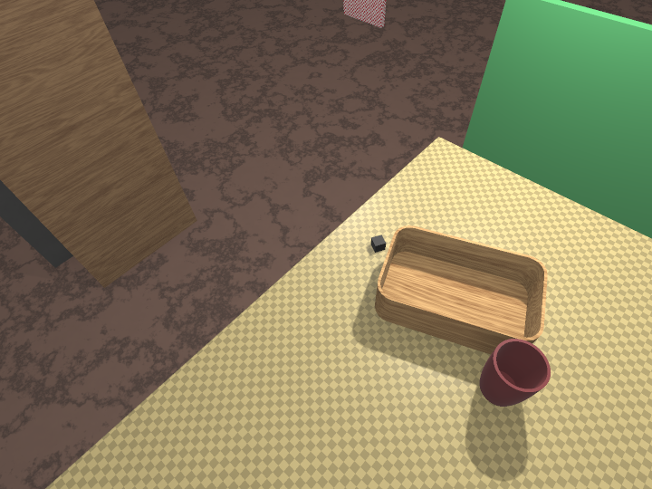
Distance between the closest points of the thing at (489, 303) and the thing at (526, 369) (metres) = 0.011
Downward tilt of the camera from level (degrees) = 54
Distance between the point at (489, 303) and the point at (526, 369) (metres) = 0.124
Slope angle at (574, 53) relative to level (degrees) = 90
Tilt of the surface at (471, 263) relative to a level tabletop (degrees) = 90
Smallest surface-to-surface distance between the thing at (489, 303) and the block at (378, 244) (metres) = 0.017
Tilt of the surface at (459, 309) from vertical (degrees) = 90
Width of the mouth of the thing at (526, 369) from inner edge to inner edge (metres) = 0.058
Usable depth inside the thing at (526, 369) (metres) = 0.087
